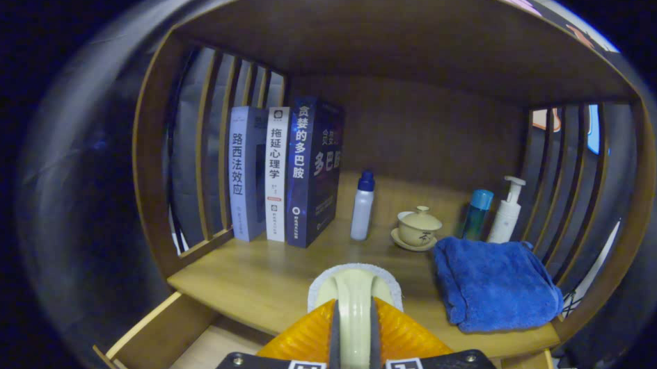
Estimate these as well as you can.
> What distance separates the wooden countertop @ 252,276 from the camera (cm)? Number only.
27.3
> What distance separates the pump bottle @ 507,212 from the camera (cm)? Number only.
31.4
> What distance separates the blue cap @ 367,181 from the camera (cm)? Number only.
38.7
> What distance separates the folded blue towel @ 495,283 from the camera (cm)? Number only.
18.4
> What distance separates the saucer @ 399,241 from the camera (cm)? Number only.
37.2
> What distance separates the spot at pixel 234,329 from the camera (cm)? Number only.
27.7
